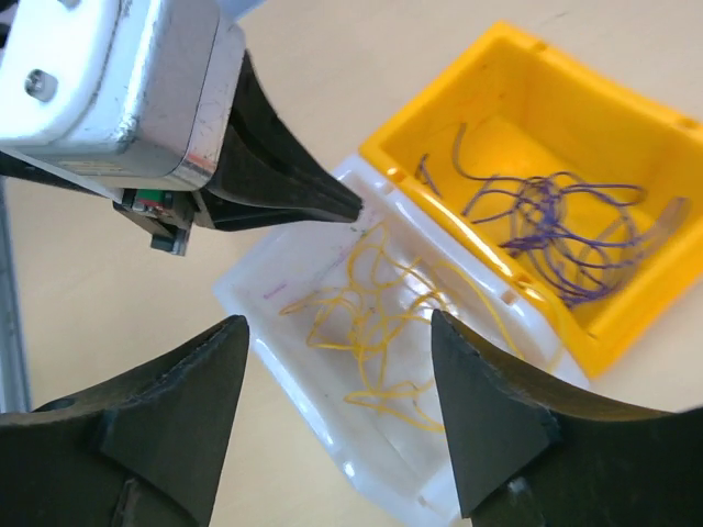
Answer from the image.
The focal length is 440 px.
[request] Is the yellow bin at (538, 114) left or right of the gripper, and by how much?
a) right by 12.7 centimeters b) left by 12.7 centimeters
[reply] a
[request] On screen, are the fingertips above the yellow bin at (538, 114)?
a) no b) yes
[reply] a
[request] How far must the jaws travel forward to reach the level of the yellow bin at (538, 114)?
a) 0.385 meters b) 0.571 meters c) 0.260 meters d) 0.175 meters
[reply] d
